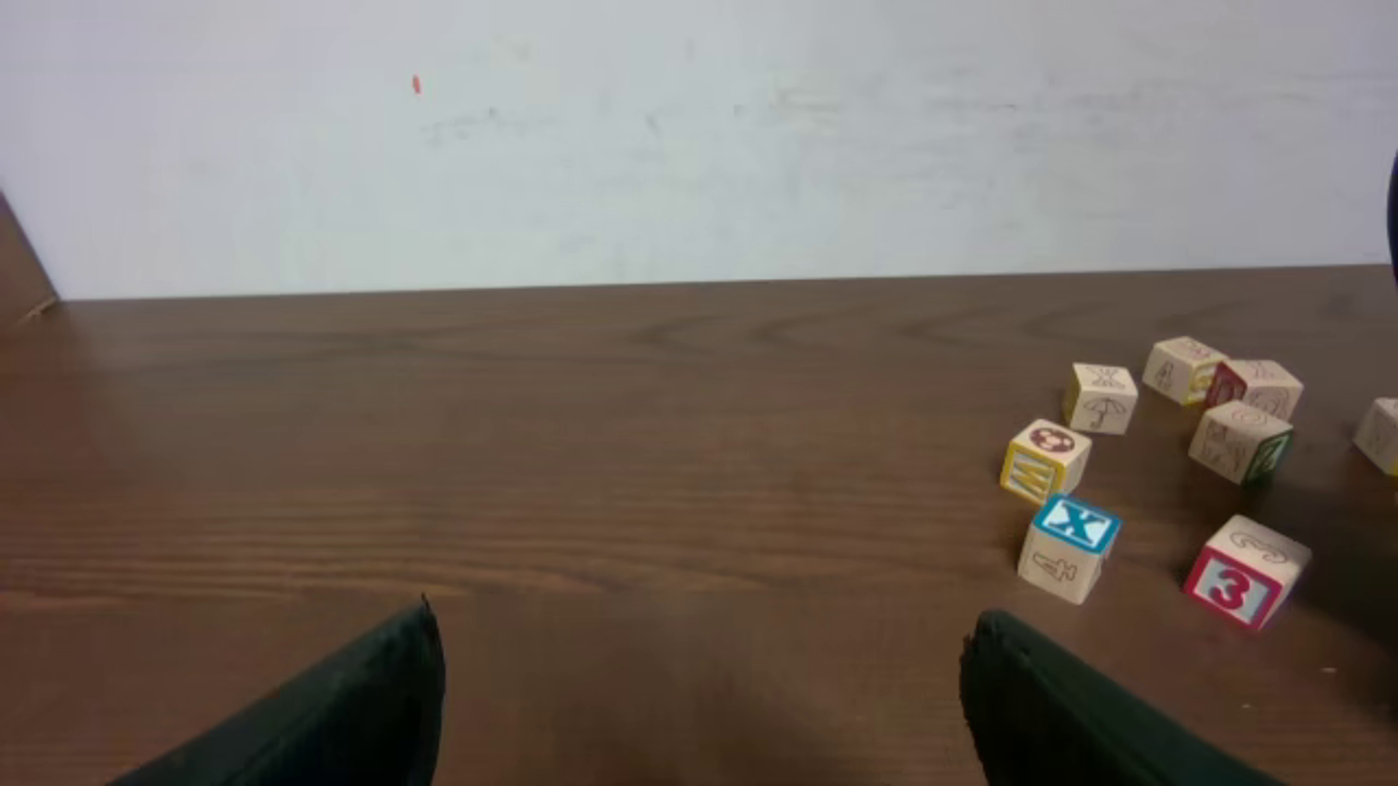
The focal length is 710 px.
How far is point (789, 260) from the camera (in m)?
0.599
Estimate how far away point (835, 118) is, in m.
0.540
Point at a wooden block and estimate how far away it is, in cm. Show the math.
Location: (1045, 457)
Edge pixels: (1029, 498), (1060, 425)
Span in the image = sqrt((1060 - 1029)^2 + (498 - 425)^2) = 79 px
Actual span: about 4.0 cm
Depth = focal length * actual span / span in the image = 710 * 4.0 / 79 = 35.9 cm
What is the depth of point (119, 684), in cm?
28.2
